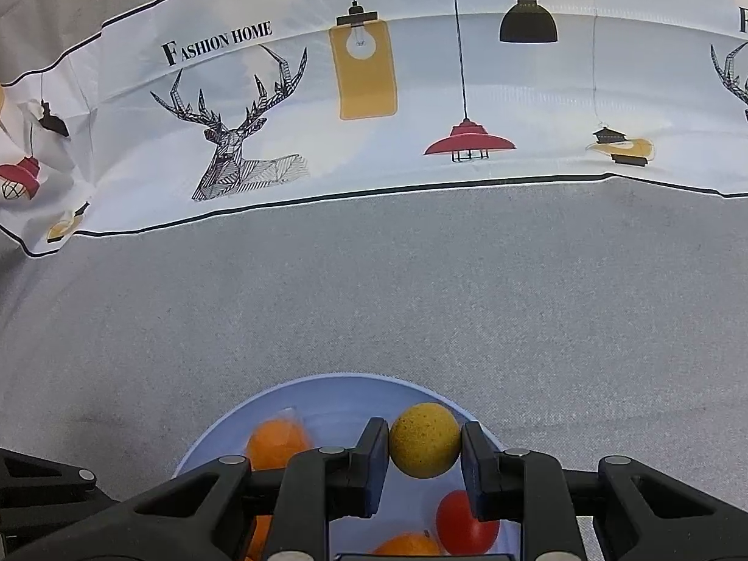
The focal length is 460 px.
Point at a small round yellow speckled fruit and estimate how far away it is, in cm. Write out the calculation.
Pixel: (424, 440)
Edges: (425, 403), (425, 478)
Span in the image = 478 − 403 = 75 px
True span ≈ 2.4 cm
Distance from the camera = focal length × true span / span in the image = 460 × 2.4 / 75 = 14.7 cm
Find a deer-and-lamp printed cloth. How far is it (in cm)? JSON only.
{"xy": [430, 100], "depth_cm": 42.7}
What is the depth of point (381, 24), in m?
0.381
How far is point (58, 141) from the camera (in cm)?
40.6
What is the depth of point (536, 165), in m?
0.365
